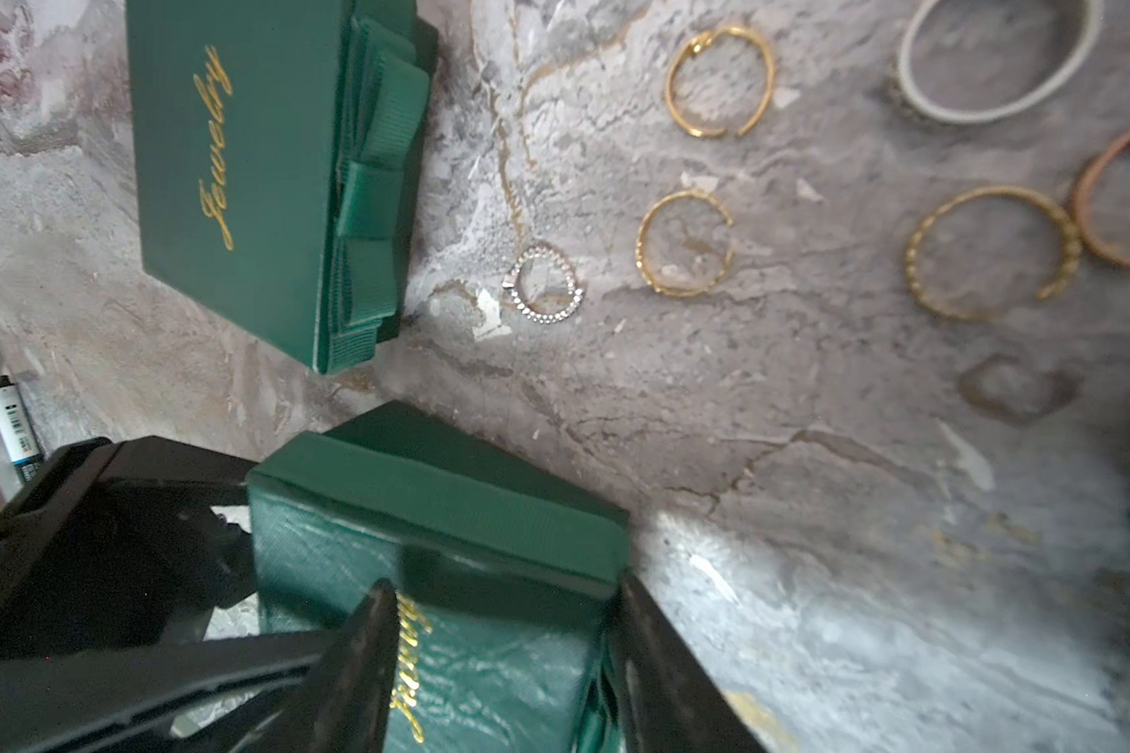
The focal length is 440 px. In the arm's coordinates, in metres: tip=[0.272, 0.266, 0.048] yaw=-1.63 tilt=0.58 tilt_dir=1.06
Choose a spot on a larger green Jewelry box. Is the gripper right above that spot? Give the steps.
Larger green Jewelry box: at (284, 53)
Where the gripper would land: (511, 604)
Error right in the picture: about -0.056 m
Error up in the picture: about 0.108 m
Picture right, in the arm's axes = (cos(yaw), sin(yaw)) = (cos(-1.63), sin(-1.63)) = (-0.059, -0.998)
Picture up, in the arm's axes = (-sin(yaw), cos(yaw)) = (0.998, -0.059)
Move = error right * picture right + error up * picture up = -0.056 * (-0.059, -0.998) + 0.108 * (0.998, -0.059) = (0.111, 0.050) m
Goal = tip + move = (0.272, 0.266) + (0.111, 0.050) = (0.383, 0.316) m
Length of the move = sqrt(0.111^2 + 0.050^2) = 0.122 m
Lined up (within 0.02 m)? 0.122 >= 0.02, so no
